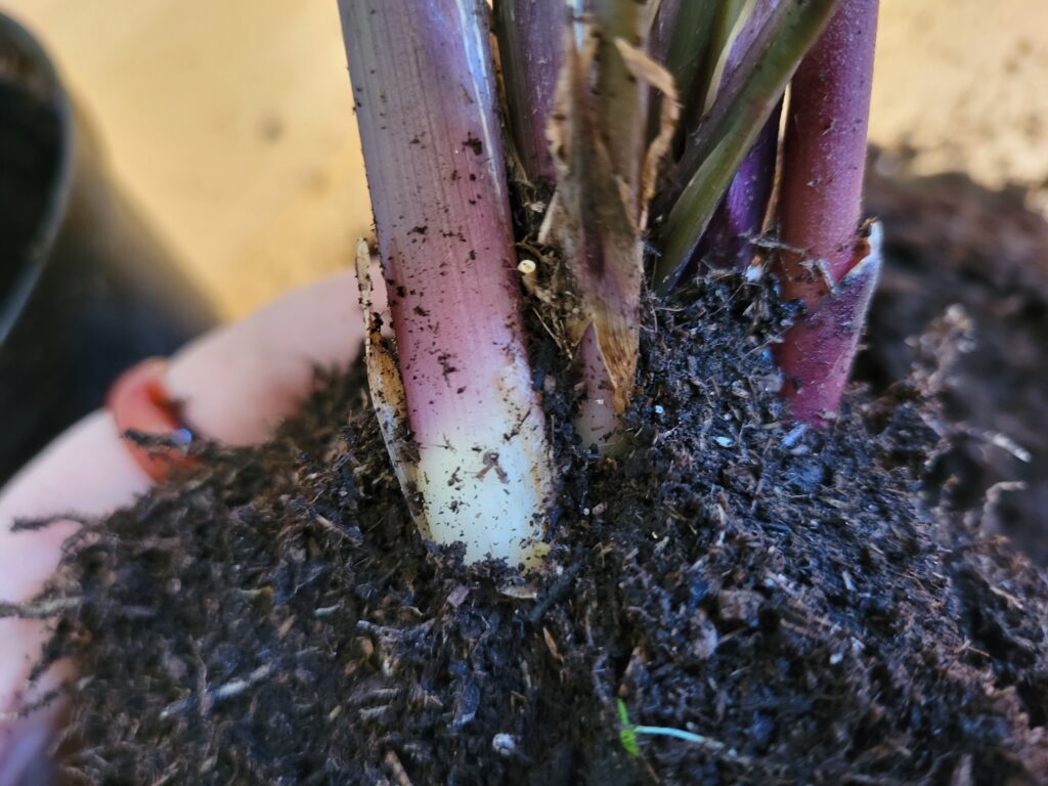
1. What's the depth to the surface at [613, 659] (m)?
Its depth is about 0.129 meters.
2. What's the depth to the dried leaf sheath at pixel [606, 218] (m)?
Its depth is about 0.119 meters.
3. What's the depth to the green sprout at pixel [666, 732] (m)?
Its depth is about 0.123 meters.
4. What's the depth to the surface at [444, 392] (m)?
Its depth is about 0.135 meters.
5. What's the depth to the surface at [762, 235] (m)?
Its depth is about 0.138 meters.
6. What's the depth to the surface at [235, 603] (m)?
Its depth is about 0.150 meters.
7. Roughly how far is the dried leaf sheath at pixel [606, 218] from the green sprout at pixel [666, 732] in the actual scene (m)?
Around 0.064 meters.
